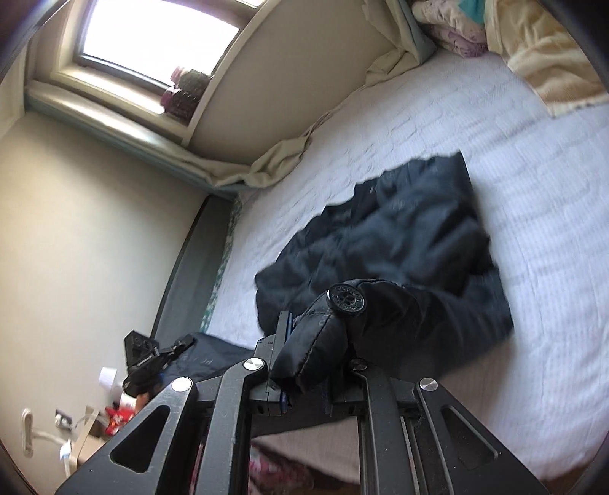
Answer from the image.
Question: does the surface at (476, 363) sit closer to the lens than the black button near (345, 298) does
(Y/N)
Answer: N

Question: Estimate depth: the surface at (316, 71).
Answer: 73 centimetres from the camera.

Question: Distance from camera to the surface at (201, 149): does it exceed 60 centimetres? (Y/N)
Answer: Y

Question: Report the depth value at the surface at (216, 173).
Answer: 111 centimetres, roughly.

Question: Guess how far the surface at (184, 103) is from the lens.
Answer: I'd say 90 centimetres.

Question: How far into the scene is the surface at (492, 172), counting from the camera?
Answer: Roughly 24 centimetres.

